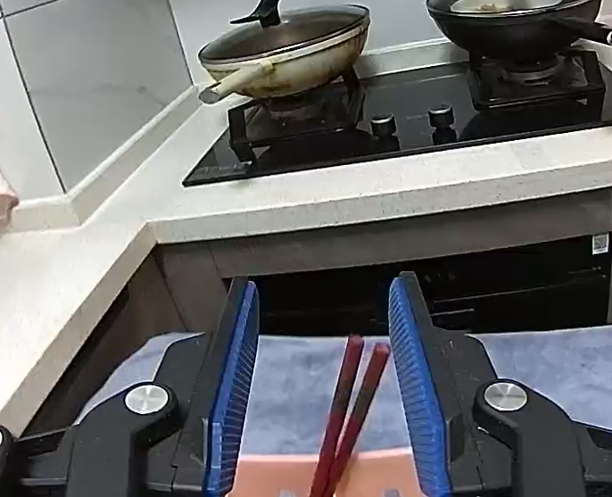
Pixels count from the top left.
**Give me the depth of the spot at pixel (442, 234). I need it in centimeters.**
Approximately 75.1 centimeters.

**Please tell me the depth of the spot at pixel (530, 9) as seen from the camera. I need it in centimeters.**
Maybe 74.1 centimeters.

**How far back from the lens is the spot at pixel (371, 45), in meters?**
1.185 meters or so.

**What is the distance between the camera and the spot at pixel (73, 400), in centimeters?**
The spot at pixel (73, 400) sits about 61.7 centimeters away.

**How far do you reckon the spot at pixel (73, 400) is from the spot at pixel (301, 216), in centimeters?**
Best guess: 39.1 centimeters.

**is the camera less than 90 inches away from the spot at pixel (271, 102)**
Yes.

